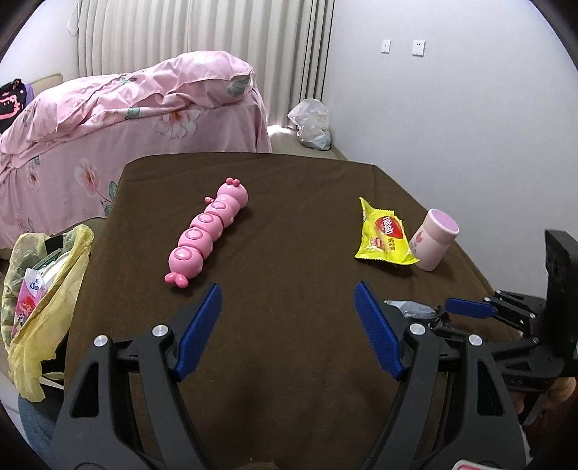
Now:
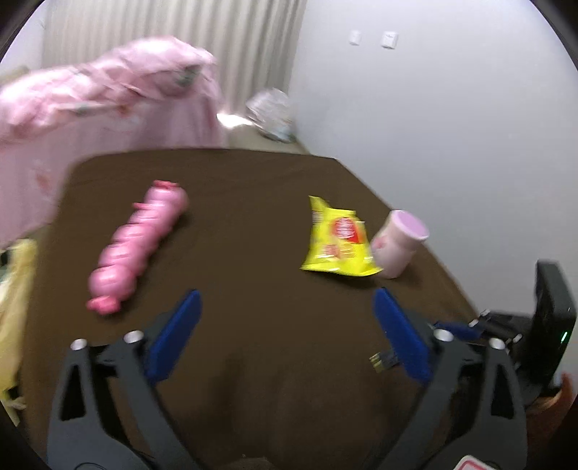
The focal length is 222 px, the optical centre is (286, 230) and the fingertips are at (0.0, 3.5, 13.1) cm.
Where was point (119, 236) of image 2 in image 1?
[190, 222]
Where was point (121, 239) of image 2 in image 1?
[192, 224]
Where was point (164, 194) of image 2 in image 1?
[228, 189]
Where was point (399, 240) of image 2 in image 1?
[434, 235]
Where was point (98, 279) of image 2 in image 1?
[170, 257]
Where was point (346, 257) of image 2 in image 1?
[390, 249]
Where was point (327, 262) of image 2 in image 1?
[375, 252]
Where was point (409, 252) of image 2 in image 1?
[443, 246]
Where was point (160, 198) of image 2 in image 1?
[225, 192]
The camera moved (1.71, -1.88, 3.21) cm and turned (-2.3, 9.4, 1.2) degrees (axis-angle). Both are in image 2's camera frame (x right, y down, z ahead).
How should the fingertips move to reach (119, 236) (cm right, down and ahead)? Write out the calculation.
In image 1: (190, 222)
Lens distortion: too large to triangulate
Depth ≈ 15.5 cm
Right of the camera ≈ -14.7 cm
Down from the camera ≈ 0.5 cm
From the fingertips = (right, down, depth) − fingertips = (-14.7, 0.5, 15.5) − (0.0, 3.5, 13.1) = (-14.7, -3.0, 2.4) cm
Between the fingers? no
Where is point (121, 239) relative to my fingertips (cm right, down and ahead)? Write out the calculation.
In image 1: (192, 224)
Lens distortion: too large to triangulate
Depth ≈ 15.2 cm
Right of the camera ≈ -14.2 cm
Down from the camera ≈ 0.7 cm
From the fingertips = (right, down, depth) − fingertips = (-14.2, 0.7, 15.2) − (0.0, 3.5, 13.1) = (-14.2, -2.8, 2.1) cm
Between the fingers? no
